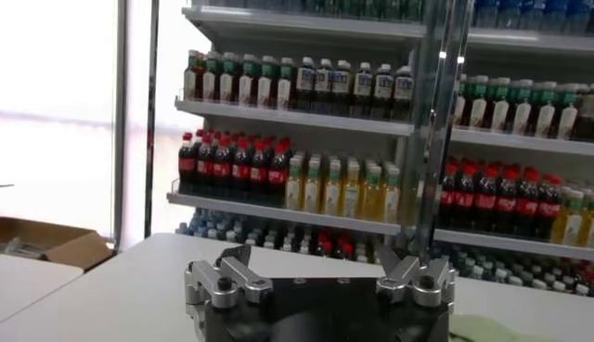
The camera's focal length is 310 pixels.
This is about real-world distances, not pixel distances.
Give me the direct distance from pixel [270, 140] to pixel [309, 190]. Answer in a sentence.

Pixel [309, 190] lies at a distance from pixel [270, 140] of about 0.288 meters.

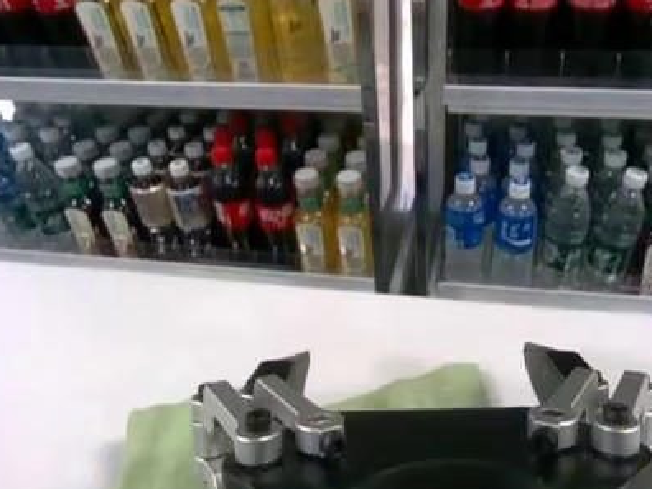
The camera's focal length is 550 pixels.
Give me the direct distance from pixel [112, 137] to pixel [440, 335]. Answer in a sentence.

Pixel [440, 335] lies at a distance from pixel [112, 137] of about 0.975 meters.

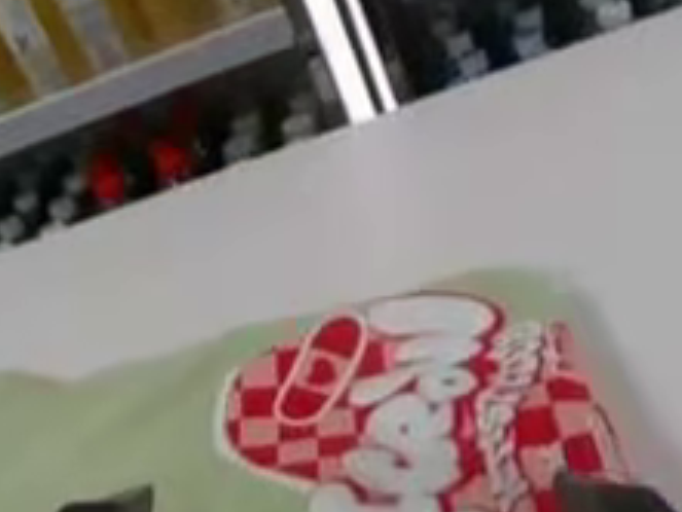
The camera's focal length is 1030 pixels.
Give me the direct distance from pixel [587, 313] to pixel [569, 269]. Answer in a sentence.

Pixel [569, 269] lies at a distance from pixel [587, 313] of about 0.026 meters.

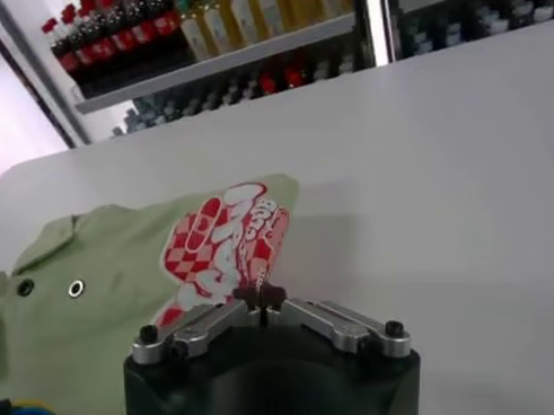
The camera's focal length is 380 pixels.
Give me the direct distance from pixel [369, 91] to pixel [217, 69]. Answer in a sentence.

Pixel [217, 69] lies at a distance from pixel [369, 91] of about 0.708 meters.

